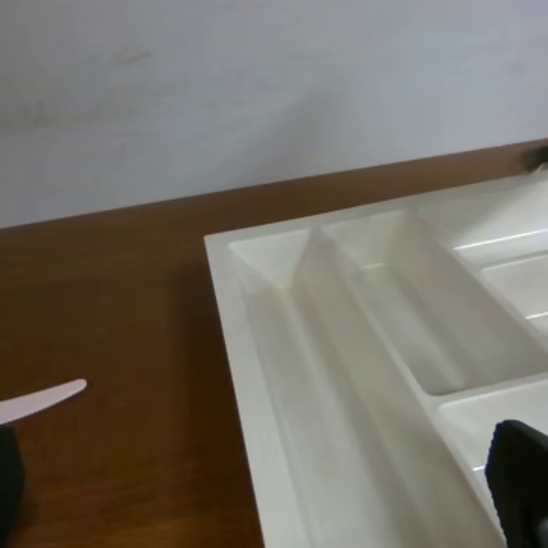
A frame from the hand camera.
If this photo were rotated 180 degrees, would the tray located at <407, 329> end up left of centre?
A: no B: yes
B: yes
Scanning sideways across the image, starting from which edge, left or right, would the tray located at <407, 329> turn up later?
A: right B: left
B: left
